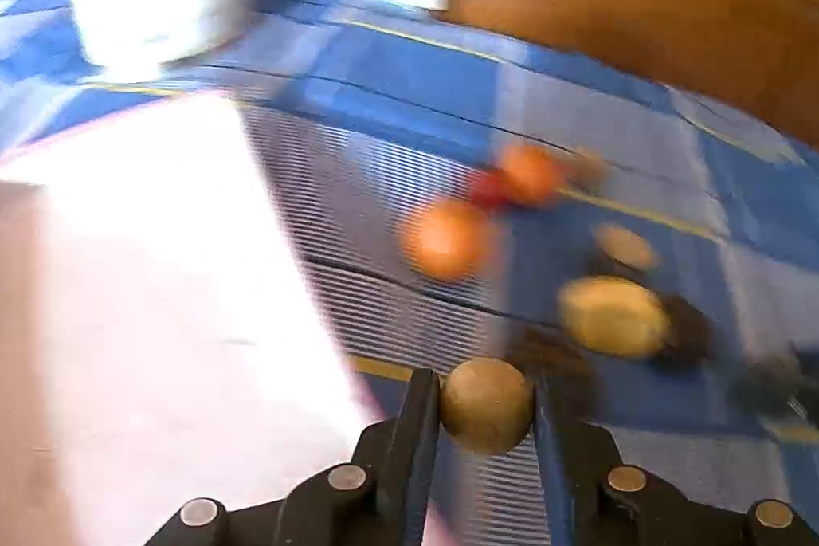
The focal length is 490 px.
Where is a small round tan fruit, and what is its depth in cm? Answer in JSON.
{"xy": [487, 404], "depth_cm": 10.3}
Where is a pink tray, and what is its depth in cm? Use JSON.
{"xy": [113, 322], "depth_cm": 17.6}
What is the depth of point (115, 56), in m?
0.269
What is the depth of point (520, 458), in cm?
19.6
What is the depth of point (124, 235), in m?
0.205
